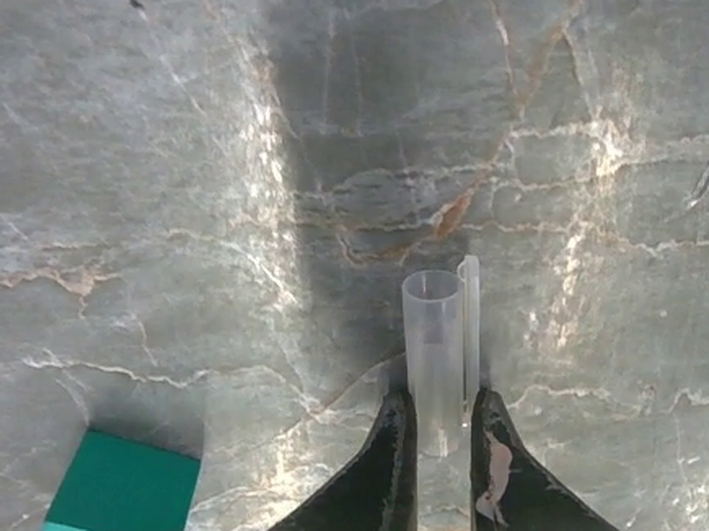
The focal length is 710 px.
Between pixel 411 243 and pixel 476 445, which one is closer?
pixel 476 445

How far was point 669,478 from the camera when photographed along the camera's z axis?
0.162 metres

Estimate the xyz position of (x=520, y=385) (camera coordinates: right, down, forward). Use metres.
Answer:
(0.036, 0.026, 0.147)

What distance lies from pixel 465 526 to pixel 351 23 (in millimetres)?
76

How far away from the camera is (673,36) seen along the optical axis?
10.9 cm

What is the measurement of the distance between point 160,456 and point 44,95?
0.078 m

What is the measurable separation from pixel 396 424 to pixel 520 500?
0.124 feet

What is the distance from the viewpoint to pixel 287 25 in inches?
4.43

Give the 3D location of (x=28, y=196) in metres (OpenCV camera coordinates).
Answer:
(-0.055, -0.011, 0.129)

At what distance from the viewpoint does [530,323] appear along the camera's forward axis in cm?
13.9

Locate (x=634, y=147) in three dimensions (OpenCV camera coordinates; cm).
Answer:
(4.9, -2.1, 11.9)

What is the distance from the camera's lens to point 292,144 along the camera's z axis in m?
0.122

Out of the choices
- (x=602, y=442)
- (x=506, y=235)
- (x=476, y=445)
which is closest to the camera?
(x=476, y=445)

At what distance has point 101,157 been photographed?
12.5 cm

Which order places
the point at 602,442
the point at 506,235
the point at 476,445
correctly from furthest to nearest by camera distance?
the point at 602,442 > the point at 506,235 > the point at 476,445

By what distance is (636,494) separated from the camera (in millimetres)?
164

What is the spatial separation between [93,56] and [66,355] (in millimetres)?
61

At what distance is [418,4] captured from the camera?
110mm

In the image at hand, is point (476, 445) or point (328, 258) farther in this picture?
point (328, 258)

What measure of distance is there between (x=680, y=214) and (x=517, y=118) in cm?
3.7

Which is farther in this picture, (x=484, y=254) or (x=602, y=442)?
(x=602, y=442)

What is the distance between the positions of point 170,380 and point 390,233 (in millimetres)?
56

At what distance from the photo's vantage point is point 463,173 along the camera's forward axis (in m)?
0.123
